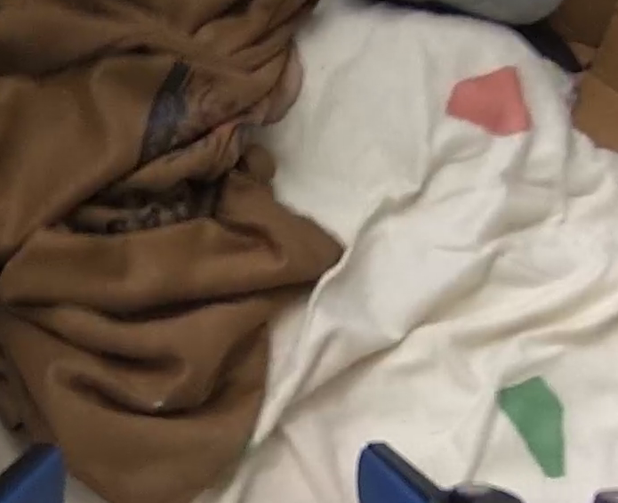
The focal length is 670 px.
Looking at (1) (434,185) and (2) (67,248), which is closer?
(2) (67,248)

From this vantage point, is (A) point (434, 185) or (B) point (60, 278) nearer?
(B) point (60, 278)

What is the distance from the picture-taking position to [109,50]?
291 mm

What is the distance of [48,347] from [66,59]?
0.454 ft

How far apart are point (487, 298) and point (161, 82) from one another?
0.206m

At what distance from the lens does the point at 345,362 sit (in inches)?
11.64

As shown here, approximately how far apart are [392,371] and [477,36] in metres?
0.258

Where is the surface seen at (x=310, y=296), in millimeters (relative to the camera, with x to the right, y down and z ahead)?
(1, 21, 313)

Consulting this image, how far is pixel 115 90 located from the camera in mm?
290

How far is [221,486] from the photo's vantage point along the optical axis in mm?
246

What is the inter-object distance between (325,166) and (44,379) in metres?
0.213

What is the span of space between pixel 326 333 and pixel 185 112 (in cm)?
12.5

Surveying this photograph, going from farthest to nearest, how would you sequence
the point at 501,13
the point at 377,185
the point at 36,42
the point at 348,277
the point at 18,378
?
the point at 501,13 > the point at 377,185 > the point at 348,277 > the point at 36,42 > the point at 18,378

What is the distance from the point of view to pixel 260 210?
0.318 metres

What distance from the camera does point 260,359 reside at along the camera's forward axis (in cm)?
28.2

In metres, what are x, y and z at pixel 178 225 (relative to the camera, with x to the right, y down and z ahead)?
(-0.058, -0.012, 0.285)

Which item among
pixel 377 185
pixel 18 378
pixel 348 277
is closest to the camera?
pixel 18 378

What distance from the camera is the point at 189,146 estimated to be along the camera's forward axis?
0.301 m

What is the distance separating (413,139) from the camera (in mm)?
386

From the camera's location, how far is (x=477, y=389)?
31.2cm

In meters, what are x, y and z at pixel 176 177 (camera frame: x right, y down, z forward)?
(-0.059, -0.034, 0.288)

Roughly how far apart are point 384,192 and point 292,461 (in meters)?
0.169

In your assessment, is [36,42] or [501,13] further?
[501,13]
